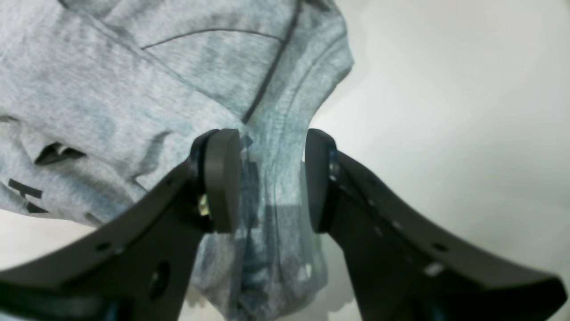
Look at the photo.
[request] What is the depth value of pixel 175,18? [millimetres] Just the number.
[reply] 152
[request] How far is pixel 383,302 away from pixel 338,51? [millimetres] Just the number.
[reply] 149
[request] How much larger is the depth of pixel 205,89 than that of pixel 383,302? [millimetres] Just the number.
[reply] 94
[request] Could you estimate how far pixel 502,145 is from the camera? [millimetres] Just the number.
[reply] 171
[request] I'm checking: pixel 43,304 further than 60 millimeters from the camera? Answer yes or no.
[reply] no
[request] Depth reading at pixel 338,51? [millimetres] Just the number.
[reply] 164
